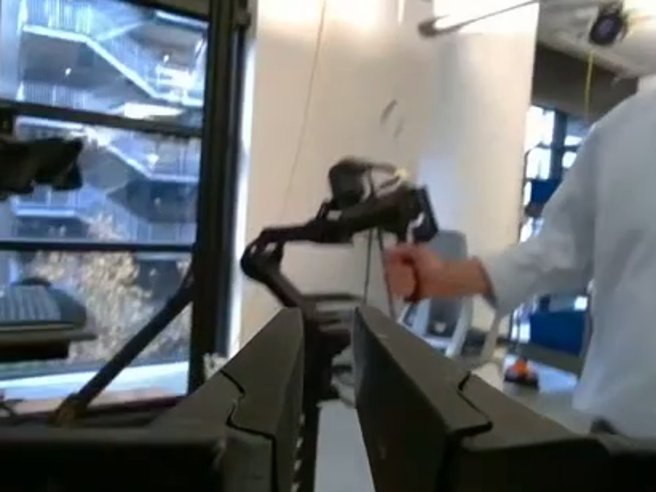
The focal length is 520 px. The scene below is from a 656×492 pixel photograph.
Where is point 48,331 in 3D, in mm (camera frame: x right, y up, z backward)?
(-571, -175, -1007)

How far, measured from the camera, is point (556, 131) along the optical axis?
401.9 cm

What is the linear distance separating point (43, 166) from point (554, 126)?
13.331 feet

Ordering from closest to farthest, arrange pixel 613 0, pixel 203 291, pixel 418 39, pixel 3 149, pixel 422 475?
1. pixel 422 475
2. pixel 3 149
3. pixel 203 291
4. pixel 418 39
5. pixel 613 0

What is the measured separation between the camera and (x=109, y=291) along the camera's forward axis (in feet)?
9.333

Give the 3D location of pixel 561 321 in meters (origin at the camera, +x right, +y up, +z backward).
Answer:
(1.518, -0.496, -3.525)

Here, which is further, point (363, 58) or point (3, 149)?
point (363, 58)

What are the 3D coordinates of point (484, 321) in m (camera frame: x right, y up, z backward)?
(0.856, -0.418, -2.941)

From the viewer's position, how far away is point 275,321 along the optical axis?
0.097m

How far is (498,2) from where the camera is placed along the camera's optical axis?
8.797ft

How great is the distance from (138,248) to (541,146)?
2977mm

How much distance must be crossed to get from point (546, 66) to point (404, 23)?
1518mm

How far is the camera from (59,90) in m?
2.557

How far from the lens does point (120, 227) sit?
2.829m

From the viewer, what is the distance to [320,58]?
8.726ft

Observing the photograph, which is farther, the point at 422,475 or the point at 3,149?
the point at 3,149

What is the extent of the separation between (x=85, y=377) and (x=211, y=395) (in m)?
0.938

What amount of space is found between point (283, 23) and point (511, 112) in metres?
1.514

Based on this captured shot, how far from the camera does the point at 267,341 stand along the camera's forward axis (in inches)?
3.34

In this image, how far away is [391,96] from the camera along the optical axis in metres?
2.921

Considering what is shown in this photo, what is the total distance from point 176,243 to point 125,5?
133.2 cm

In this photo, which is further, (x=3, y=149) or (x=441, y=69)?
(x=441, y=69)

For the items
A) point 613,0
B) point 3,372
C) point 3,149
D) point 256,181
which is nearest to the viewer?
point 3,149
